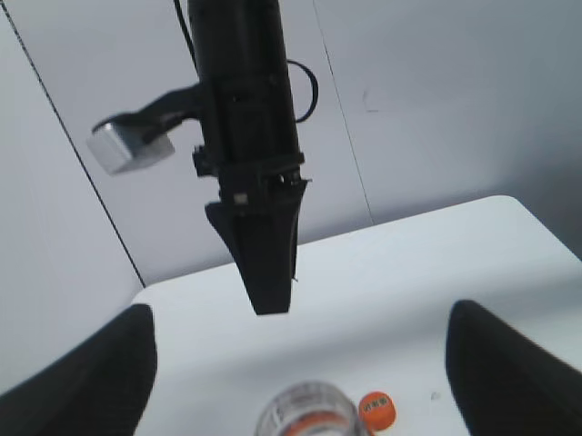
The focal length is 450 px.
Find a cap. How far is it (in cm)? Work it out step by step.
Pixel: (375, 410)
Edge pixels: (362, 420), (393, 401)
Apparent span = sqrt((393 - 362)**2 + (420 - 401)**2) = 36 px
Physical span ~ 2.9 cm
Distance from the camera = focal length * physical span / apparent span = 450 * 2.9 / 36 = 36.2 cm
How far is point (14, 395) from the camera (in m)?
0.07
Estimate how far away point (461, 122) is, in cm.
62.0
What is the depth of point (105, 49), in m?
0.59
